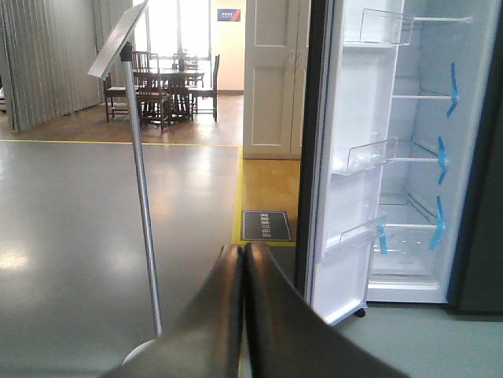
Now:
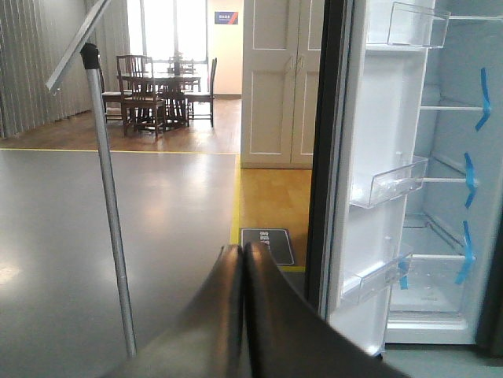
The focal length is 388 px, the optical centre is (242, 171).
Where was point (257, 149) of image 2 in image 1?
[258, 141]
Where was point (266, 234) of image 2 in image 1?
[266, 215]
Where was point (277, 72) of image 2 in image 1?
[278, 67]
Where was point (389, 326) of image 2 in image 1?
[370, 286]
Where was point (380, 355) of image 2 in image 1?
[362, 309]
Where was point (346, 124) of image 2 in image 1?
[328, 107]
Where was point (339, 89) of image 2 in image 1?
[323, 78]
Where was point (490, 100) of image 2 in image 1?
[458, 90]
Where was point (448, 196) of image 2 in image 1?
[425, 175]
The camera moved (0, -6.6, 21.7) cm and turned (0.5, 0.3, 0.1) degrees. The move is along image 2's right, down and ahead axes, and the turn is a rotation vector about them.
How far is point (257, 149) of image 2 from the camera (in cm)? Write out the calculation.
Same point in image 1: (258, 141)
Lens distortion: small
Without the rotation = (258, 141) rotated by (-0.5, -0.3, -0.1) degrees = (256, 144)
Shift in y = 144 − 149 = -5 px, too small to triangulate
Estimated depth ≈ 378.8 cm
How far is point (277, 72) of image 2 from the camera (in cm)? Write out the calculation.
Same point in image 1: (278, 67)
Lens distortion: small
Without the rotation = (278, 67) rotated by (-0.5, -0.3, -0.1) degrees = (276, 71)
Shift in x = 276 − 277 = -1 px, too small to triangulate
Estimated depth ≈ 355.1 cm
